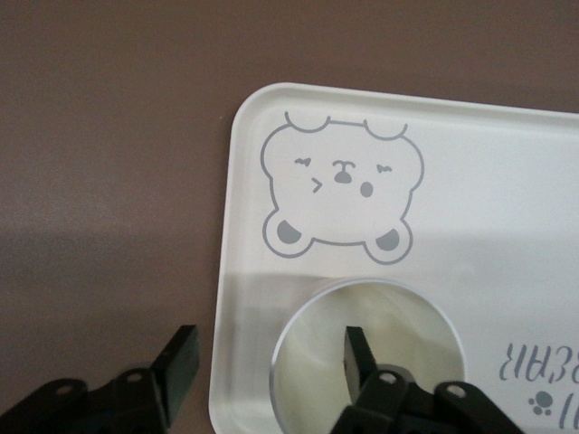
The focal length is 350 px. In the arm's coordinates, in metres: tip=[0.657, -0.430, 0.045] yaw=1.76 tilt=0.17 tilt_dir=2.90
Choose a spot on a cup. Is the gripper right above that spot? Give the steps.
Cup: pixel (308, 361)
Going straight down, the gripper lands at: (269, 329)
Offset right in the picture ≈ 0.023 m
Offset up in the picture ≈ -0.018 m
Picture right, in the arm's axes = (cos(yaw), sin(yaw)) = (cos(1.76), sin(1.76)) = (-0.188, 0.982)
Picture up, in the arm's axes = (-sin(yaw), cos(yaw)) = (-0.982, -0.188)
Move = offset right * picture right + offset up * picture up = 0.023 * (-0.188, 0.982) + (-0.018) * (-0.982, -0.188) = (0.013, 0.026) m
Goal = tip + move = (0.657, -0.430) + (0.013, 0.026) = (0.670, -0.404) m
Length of the move = sqrt(0.013^2 + 0.026^2) = 0.029 m
Lined up (within 0.02 m)? 0.029 >= 0.02, so no
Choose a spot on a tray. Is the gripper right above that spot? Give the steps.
Tray: pixel (507, 181)
Going straight down, the gripper lands at: (269, 329)
Offset right in the picture ≈ 0.158 m
Offset up in the picture ≈ 0.090 m
Picture right, in the arm's axes = (cos(yaw), sin(yaw)) = (cos(1.76), sin(1.76)) = (-0.188, 0.982)
Picture up, in the arm's axes = (-sin(yaw), cos(yaw)) = (-0.982, -0.188)
Move = offset right * picture right + offset up * picture up = 0.158 * (-0.188, 0.982) + 0.090 * (-0.982, -0.188) = (-0.118, 0.138) m
Goal = tip + move = (0.657, -0.430) + (-0.118, 0.138) = (0.539, -0.292) m
Length of the move = sqrt((-0.118)^2 + 0.138^2) = 0.182 m
Lined up (within 0.02 m)? 0.182 >= 0.02, so no
